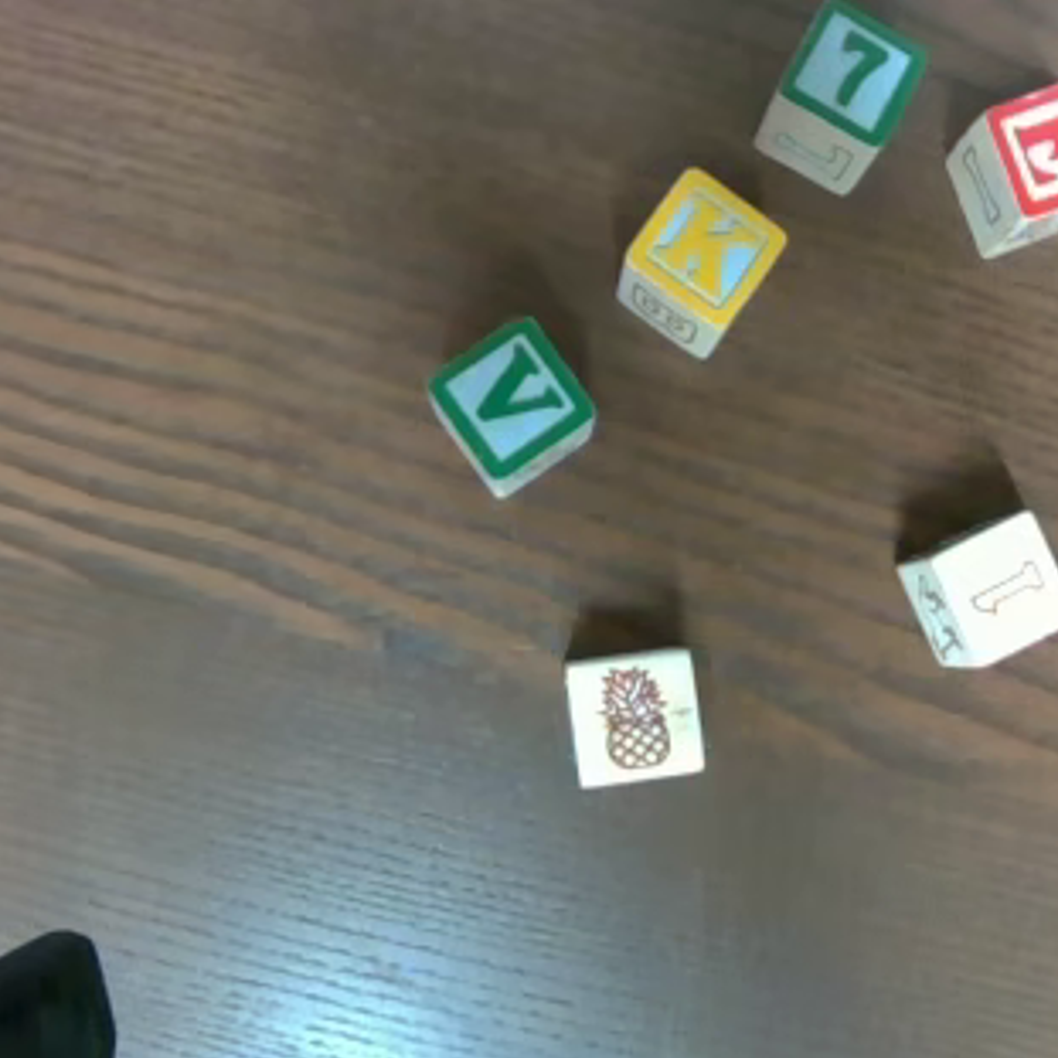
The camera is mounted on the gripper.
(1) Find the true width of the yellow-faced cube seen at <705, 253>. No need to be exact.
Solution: approximately 30 mm
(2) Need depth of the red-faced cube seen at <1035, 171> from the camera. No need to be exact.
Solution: approximately 279 mm
